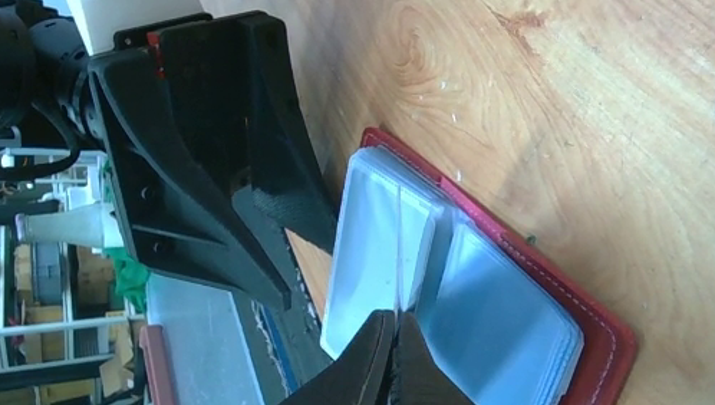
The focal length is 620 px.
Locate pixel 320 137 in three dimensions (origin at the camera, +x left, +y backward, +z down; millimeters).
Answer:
(19, -338, -35)

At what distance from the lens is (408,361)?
10.6 cm

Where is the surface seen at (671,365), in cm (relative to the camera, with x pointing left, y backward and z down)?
(-7.5, -13.9, 3.9)

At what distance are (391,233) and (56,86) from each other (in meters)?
0.20

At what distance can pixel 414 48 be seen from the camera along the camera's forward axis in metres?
0.25

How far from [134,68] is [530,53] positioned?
161 mm

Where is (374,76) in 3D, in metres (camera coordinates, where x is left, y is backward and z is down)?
(-0.008, -0.280, -0.056)

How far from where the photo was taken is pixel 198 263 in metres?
0.29

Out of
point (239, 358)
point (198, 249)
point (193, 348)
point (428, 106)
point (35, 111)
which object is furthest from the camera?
point (193, 348)

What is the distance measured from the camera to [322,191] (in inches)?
11.95

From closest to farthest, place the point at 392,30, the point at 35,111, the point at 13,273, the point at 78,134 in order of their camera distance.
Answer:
1. the point at 392,30
2. the point at 78,134
3. the point at 35,111
4. the point at 13,273

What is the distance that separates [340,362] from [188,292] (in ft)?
1.98

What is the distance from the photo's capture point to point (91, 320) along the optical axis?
4403 millimetres

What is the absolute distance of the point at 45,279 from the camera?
15.083 feet

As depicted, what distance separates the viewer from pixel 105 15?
0.28m

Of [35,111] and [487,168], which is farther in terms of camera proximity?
[35,111]

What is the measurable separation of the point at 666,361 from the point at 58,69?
0.31 meters

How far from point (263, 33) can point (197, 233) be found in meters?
0.10

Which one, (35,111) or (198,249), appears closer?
(198,249)

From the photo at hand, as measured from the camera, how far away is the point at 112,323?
4477mm

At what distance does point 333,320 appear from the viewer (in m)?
0.28

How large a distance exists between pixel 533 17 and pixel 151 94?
159mm

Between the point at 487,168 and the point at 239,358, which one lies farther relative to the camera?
the point at 239,358
